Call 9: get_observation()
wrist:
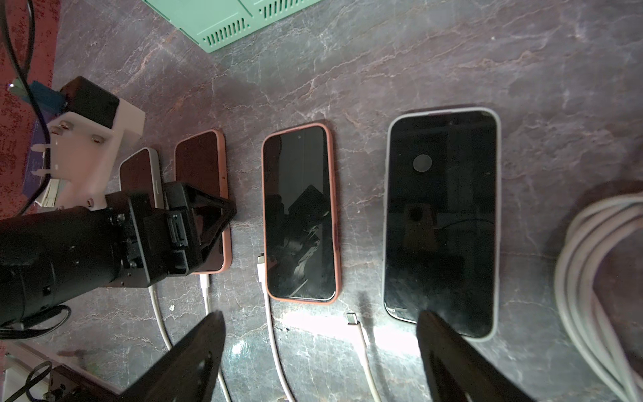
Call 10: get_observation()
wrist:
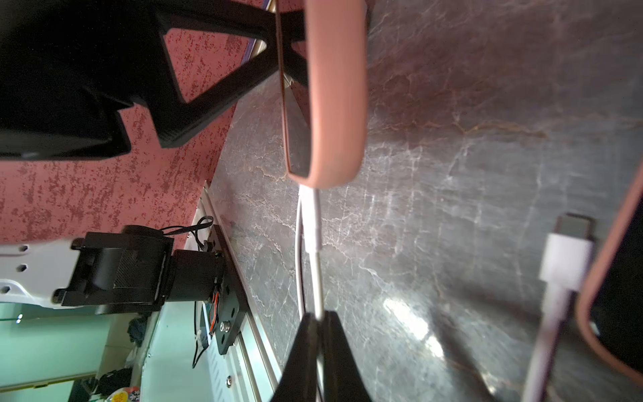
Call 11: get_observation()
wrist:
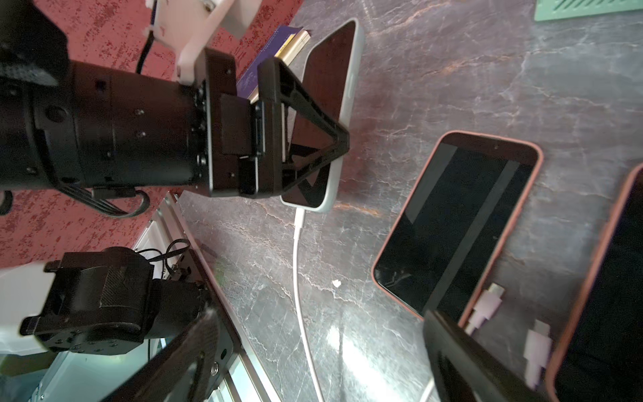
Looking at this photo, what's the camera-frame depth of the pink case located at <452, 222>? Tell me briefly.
18.1 centimetres.
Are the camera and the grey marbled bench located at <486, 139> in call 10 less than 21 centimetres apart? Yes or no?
yes
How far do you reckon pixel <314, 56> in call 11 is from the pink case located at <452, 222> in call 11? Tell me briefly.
About 18.5 centimetres.
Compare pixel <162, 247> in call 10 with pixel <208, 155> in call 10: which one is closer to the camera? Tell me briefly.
Pixel <162, 247> in call 10 is the nearer one.
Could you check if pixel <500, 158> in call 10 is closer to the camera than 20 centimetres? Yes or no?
yes
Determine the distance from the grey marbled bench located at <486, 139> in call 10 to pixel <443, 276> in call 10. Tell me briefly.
approx 6.5 centimetres
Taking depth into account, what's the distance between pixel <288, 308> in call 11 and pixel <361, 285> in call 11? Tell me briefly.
About 8.7 centimetres, straight-line.
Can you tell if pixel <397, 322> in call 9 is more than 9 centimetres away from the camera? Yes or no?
yes
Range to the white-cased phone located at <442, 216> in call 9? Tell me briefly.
Depth: 16.3 centimetres.
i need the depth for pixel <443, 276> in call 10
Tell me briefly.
It's roughly 11.1 centimetres from the lens.
